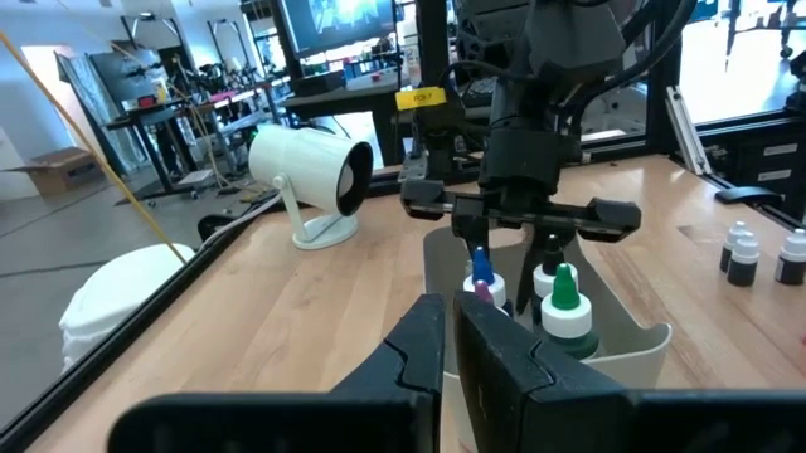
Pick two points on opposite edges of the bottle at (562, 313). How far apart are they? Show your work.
Actual size ≈ 2.8 cm
Edge pixels: (541, 319), (590, 307)
Size in pixels = √((590 - 541)² + (319 - 307)²) = 50 px
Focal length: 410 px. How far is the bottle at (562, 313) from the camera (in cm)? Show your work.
Depth = focal length × actual size / size in pixels = 410 × 2.8 / 50 = 23.0 cm
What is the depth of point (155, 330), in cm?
50.3
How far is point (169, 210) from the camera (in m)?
3.806
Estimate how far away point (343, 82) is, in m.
1.337
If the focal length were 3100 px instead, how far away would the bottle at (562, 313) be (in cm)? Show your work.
Depth = focal length × actual size / size in pixels = 3100 × 2.8 / 50 = 173.6 cm
